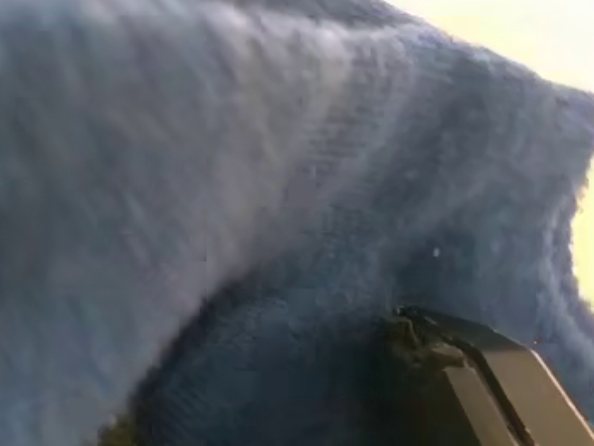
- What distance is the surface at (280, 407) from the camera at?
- 8.5 centimetres
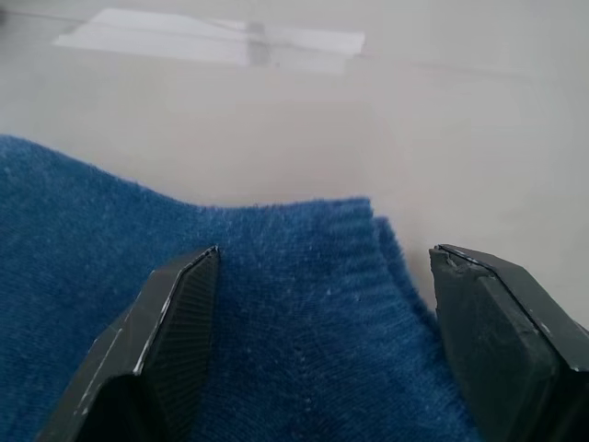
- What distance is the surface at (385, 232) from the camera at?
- 10.9 centimetres
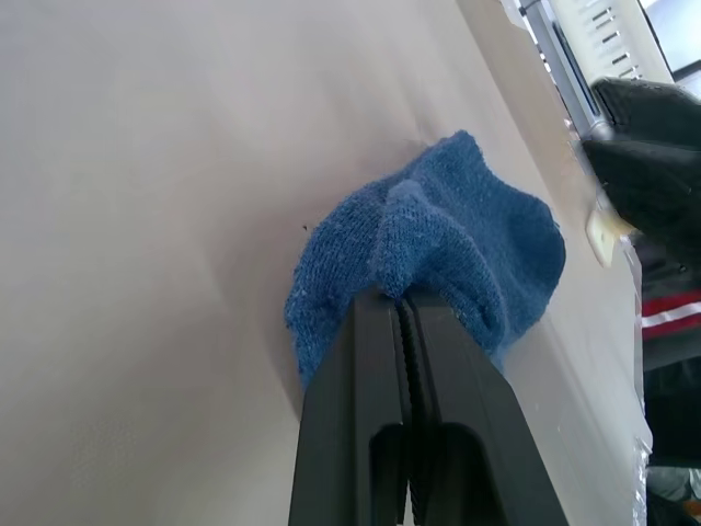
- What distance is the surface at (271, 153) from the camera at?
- 11.7 centimetres
